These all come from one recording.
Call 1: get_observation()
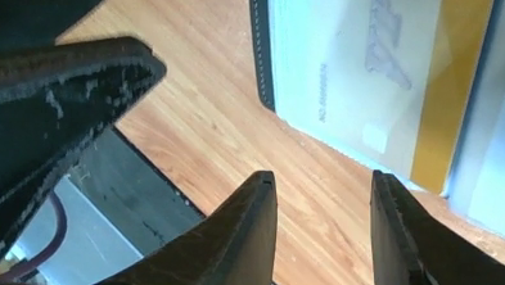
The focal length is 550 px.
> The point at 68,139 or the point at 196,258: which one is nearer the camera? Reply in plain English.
Between the point at 196,258 and the point at 68,139, the nearer to the camera turns out to be the point at 196,258.
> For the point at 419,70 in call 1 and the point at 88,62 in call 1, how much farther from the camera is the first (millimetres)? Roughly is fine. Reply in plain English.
The camera's distance to the point at 419,70 in call 1 is greater than its distance to the point at 88,62 in call 1 by 43 mm.
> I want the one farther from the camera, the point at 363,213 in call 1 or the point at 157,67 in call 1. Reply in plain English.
Seen from the camera, of the point at 363,213 in call 1 and the point at 157,67 in call 1 the further one is the point at 363,213 in call 1.
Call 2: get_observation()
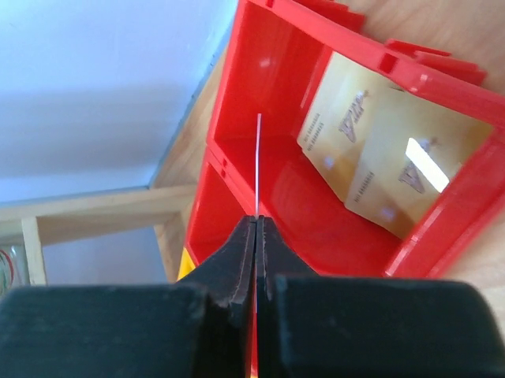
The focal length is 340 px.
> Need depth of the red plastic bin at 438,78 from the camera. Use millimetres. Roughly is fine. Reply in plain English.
The z-distance from the camera to the red plastic bin at 438,78 is 124 mm.
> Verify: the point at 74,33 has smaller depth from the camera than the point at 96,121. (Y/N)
Y
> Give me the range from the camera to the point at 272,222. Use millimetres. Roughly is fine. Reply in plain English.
Relative to the camera, the point at 272,222 sits at a depth of 140 mm.
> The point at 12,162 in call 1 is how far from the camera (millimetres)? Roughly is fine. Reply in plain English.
As far as I can tell, the point at 12,162 in call 1 is 112 mm from the camera.
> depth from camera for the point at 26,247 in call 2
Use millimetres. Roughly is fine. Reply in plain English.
The camera's distance to the point at 26,247 in call 2 comes out to 365 mm.
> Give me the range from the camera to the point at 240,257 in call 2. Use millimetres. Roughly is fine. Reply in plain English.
The point at 240,257 in call 2 lies at roughly 99 mm from the camera.
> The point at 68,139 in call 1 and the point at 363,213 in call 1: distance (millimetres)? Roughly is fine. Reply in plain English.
The segment joining the point at 68,139 in call 1 and the point at 363,213 in call 1 has a length of 135 mm.
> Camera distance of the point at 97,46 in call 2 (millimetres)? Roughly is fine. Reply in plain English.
The point at 97,46 in call 2 appears at a camera distance of 359 mm.
